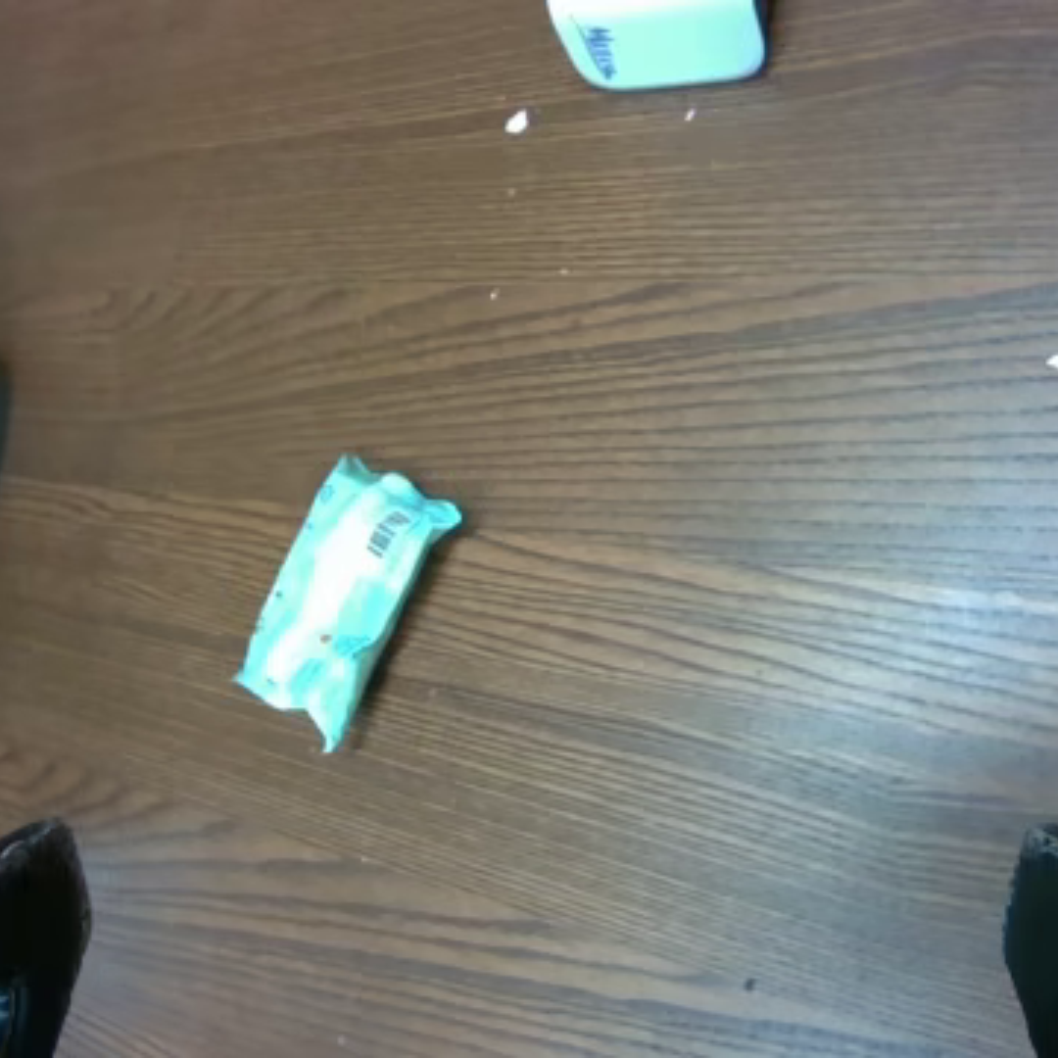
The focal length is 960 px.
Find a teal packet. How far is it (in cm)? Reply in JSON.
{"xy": [368, 533], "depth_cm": 44.0}
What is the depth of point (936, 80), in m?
0.387
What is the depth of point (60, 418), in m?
0.597
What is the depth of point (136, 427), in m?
0.565
